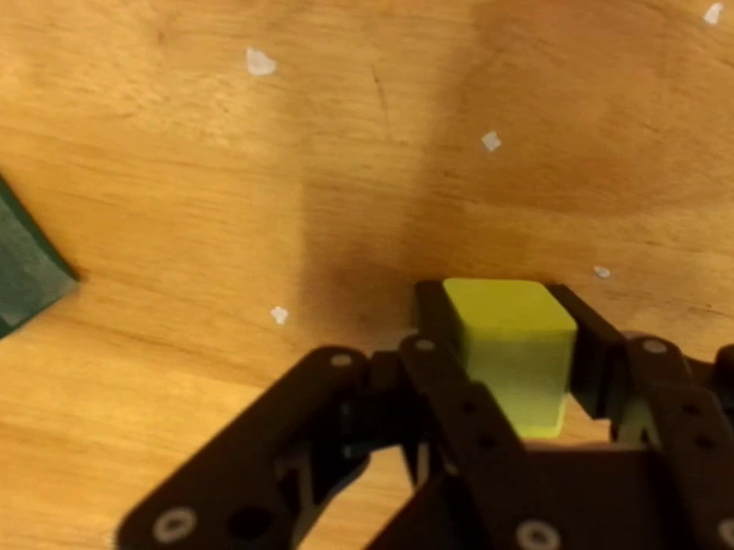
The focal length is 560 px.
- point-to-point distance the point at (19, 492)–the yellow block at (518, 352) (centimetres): 19
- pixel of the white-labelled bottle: No white-labelled bottle visible
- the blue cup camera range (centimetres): Blue cup not found
